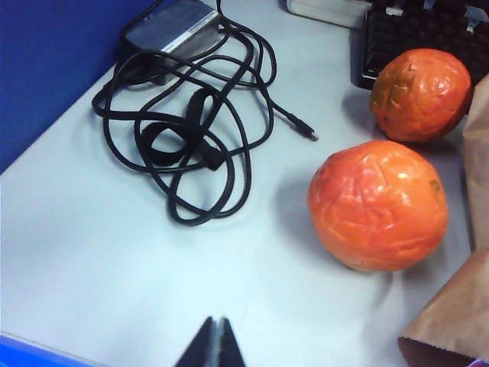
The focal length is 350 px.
### Current distance from fingertips to the bag located at (451, 321)?
A: 62 millimeters
B: 121 millimeters
B

### Current distance from fingertips to the dark keyboard located at (406, 30)?
A: 229 millimeters
B: 667 millimeters
C: 1139 millimeters
D: 391 millimeters
D

